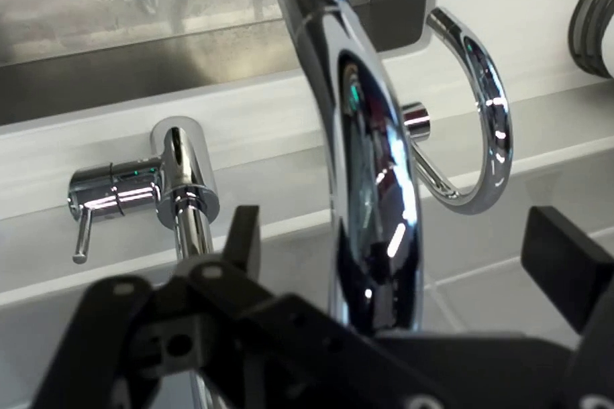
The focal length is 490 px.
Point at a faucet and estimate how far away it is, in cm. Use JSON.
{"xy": [165, 182], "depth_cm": 42.2}
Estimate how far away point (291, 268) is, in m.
0.44
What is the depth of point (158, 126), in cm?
48.0
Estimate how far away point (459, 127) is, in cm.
56.9
